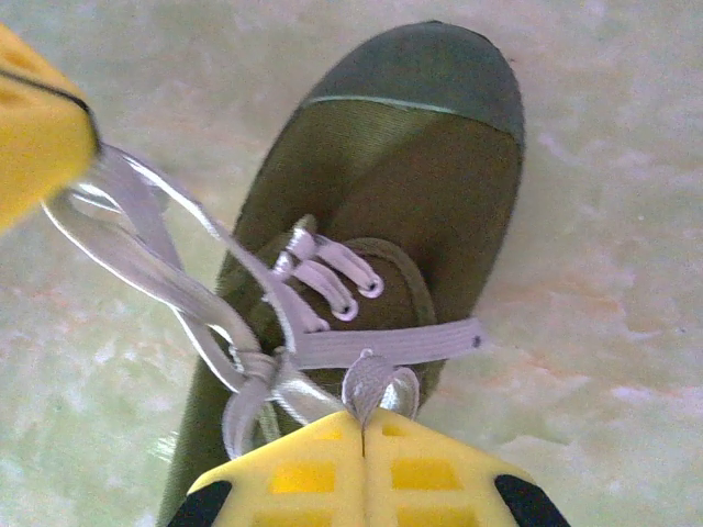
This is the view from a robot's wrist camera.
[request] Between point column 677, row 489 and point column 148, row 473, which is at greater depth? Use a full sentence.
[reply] Of the two, point column 677, row 489 and point column 148, row 473, the farther is point column 148, row 473.
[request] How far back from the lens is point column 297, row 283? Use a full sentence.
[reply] Measured from the camera, point column 297, row 283 is 13.0 centimetres away.
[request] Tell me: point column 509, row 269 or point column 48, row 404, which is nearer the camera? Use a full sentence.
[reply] Point column 509, row 269 and point column 48, row 404 differ in depth, and the closer of them is point column 509, row 269.
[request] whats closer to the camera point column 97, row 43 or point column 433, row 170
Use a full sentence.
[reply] Comparing point column 97, row 43 with point column 433, row 170, the nearer to the camera is point column 433, row 170.
